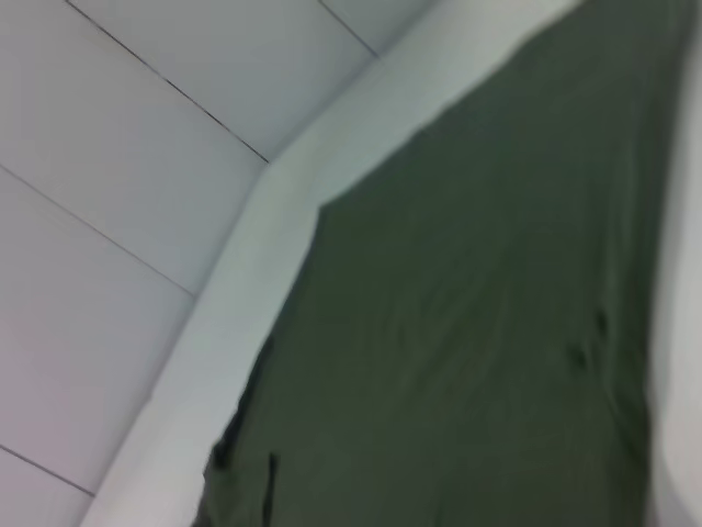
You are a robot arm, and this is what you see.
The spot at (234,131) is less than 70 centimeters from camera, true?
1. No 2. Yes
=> 1
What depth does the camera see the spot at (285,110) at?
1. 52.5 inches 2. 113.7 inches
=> 1
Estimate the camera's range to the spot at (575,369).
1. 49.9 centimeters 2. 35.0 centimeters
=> 2
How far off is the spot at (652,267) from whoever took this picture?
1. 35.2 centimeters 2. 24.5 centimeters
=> 1
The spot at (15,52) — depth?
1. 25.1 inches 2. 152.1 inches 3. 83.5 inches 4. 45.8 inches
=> 4
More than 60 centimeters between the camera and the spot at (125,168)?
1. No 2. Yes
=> 2
